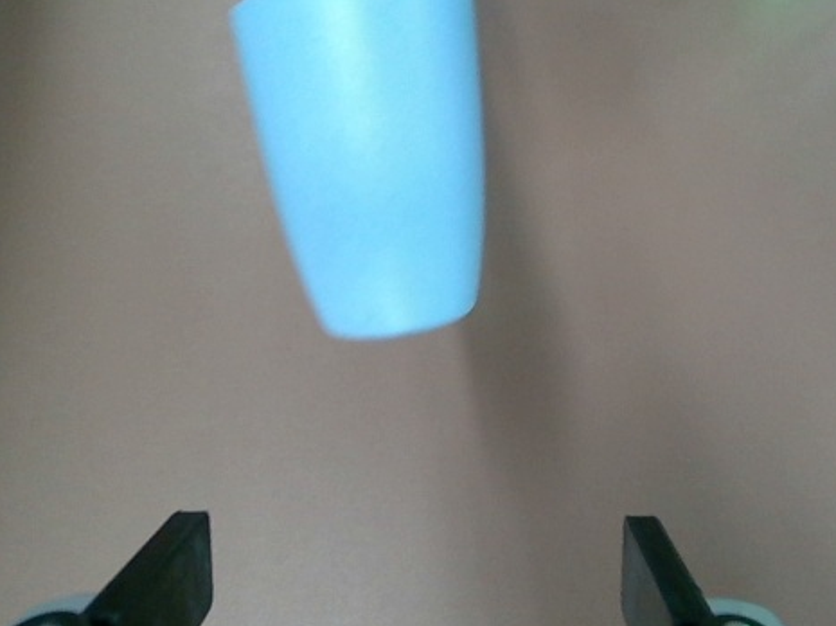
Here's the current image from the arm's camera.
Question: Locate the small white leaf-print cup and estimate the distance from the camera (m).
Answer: I can't find the small white leaf-print cup in this picture.

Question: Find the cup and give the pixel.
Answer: <369, 150>

